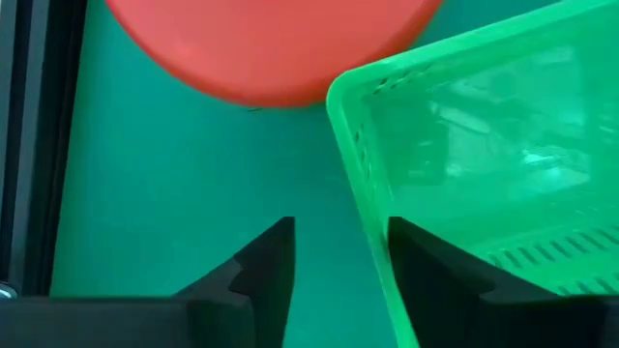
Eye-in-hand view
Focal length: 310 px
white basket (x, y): No white basket in this image
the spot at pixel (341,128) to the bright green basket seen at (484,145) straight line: 9.0 centimeters
